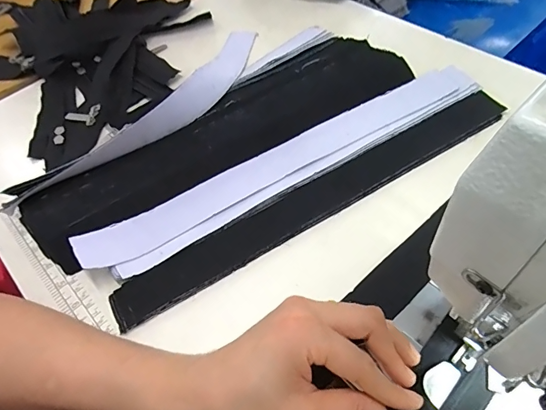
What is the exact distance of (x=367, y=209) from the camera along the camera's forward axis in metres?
0.358

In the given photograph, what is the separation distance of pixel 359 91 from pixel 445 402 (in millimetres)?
298

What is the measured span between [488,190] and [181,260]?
25.6cm

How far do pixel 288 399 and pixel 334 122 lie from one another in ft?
0.889

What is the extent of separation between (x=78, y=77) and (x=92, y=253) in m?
0.283

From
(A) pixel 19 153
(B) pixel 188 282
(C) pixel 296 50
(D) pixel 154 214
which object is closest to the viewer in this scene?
(B) pixel 188 282

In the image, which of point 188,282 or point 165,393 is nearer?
point 165,393

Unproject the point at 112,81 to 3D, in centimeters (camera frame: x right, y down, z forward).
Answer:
(-18.8, -14.5, 47.2)

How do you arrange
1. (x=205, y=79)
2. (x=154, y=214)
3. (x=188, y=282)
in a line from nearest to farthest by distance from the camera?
1. (x=188, y=282)
2. (x=154, y=214)
3. (x=205, y=79)

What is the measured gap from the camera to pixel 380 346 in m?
0.245

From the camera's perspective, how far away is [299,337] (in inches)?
8.61

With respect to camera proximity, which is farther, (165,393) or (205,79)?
(205,79)

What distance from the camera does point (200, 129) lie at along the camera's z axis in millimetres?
396

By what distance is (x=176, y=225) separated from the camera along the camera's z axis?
0.346 meters

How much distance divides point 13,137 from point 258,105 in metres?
0.342

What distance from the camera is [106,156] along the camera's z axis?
372 millimetres

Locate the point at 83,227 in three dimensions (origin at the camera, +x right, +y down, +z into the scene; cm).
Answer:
(-15.8, 1.9, 33.6)

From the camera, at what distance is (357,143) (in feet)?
1.276

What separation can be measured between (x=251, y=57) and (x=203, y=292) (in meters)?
0.312

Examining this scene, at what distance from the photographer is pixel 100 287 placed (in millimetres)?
330

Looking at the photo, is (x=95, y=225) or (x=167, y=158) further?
(x=167, y=158)

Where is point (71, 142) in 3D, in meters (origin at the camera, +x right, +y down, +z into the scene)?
(-0.218, -0.067, 0.436)

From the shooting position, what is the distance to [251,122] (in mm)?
400
